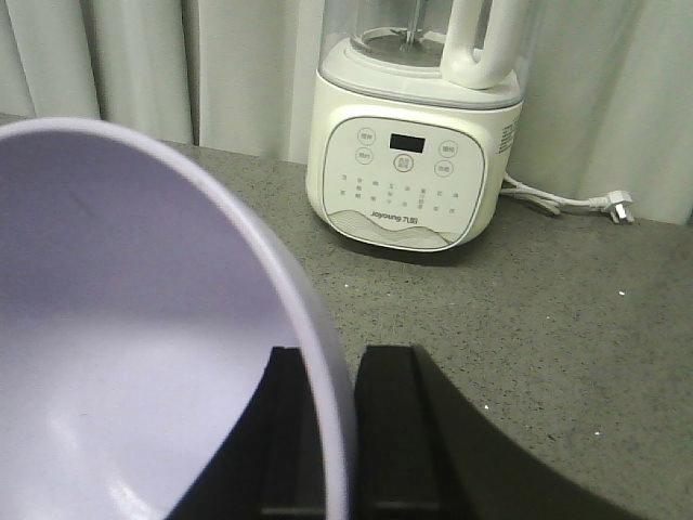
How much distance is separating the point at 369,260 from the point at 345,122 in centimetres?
14.5

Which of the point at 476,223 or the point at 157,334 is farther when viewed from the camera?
the point at 476,223

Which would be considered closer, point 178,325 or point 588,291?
point 178,325

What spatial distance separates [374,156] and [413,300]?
13.8 centimetres

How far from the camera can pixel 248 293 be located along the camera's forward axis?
0.440 feet

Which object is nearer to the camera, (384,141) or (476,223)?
(384,141)

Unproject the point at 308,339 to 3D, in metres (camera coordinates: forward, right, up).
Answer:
(0.082, -0.006, -0.015)

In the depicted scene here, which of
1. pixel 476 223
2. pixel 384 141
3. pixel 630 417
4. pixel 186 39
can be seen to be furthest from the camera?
pixel 186 39

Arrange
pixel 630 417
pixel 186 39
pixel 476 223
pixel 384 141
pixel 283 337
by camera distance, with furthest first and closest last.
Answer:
pixel 186 39 → pixel 476 223 → pixel 384 141 → pixel 630 417 → pixel 283 337

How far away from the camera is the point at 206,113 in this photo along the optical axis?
27.51 inches

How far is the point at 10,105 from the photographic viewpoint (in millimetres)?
750

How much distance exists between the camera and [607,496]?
1.161 feet

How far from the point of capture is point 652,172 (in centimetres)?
64.3

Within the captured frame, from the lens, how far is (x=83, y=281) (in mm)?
145

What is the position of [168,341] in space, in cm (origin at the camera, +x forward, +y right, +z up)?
(15.0, -5.0, -2.8)

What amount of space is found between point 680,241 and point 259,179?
0.506 metres

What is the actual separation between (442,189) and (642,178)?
0.314m

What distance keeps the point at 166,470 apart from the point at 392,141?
37.2 centimetres

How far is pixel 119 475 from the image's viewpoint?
146mm

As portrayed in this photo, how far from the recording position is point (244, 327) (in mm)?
141

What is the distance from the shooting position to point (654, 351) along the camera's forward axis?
471 mm

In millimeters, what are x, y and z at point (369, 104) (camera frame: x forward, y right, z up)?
(467, 21, 120)
